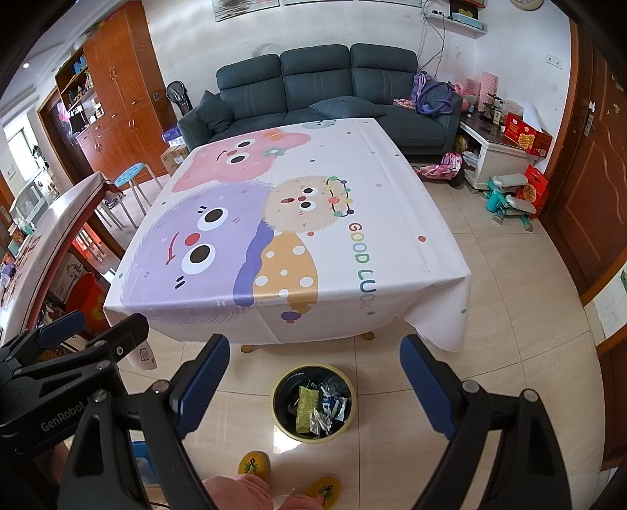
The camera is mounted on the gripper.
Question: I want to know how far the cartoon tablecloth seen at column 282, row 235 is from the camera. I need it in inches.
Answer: roughly 14.6 inches

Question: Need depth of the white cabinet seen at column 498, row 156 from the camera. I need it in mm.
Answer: roughly 1108 millimetres

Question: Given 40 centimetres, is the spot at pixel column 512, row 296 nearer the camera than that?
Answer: no

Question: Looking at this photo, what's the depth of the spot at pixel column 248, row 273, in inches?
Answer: roughly 13.1 inches

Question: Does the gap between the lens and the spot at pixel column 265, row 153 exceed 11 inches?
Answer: yes

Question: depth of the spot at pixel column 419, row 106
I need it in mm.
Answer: roughly 1339 millimetres

